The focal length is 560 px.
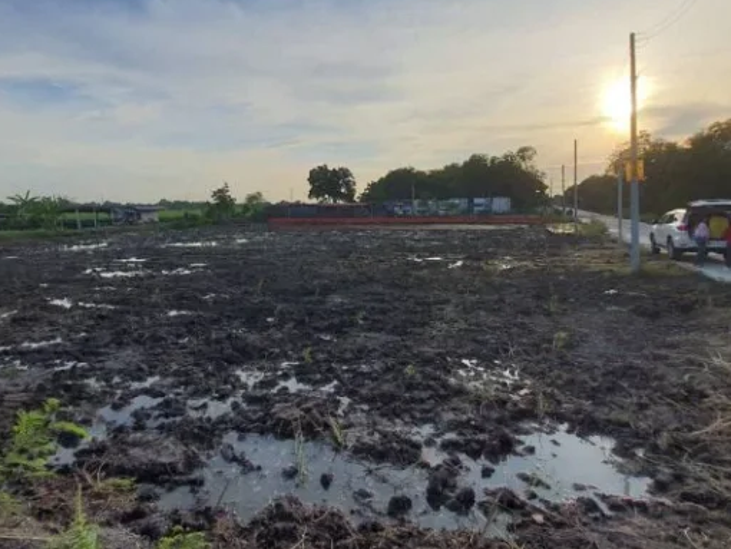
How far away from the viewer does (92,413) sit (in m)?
5.46

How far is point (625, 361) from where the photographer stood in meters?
7.08

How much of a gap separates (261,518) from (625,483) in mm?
2499

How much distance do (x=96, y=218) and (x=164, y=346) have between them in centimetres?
4969

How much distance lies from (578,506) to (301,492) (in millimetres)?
1796

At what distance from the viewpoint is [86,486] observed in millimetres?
3892

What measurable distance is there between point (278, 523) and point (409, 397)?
261 cm

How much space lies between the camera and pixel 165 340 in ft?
28.0

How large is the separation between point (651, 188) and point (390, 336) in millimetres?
54728

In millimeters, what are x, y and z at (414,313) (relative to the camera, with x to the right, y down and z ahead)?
(904, 697, 10621)

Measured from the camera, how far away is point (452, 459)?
448cm

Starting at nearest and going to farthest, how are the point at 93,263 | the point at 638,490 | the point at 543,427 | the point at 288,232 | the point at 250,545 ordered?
1. the point at 250,545
2. the point at 638,490
3. the point at 543,427
4. the point at 93,263
5. the point at 288,232

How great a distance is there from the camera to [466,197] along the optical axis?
2974 inches

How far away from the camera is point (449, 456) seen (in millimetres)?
4552

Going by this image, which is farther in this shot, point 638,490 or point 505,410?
point 505,410

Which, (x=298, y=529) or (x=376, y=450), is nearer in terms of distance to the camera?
(x=298, y=529)

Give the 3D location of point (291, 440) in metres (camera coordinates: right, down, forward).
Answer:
(-0.64, 1.41, 4.90)

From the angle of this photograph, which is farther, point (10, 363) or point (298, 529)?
point (10, 363)

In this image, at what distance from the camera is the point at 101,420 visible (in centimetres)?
530

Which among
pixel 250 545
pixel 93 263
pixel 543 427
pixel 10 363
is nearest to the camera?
pixel 250 545

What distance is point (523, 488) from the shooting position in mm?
4048

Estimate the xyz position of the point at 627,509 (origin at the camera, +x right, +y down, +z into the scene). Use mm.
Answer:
(1620, 1449, 3726)

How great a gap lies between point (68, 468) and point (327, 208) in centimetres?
5815
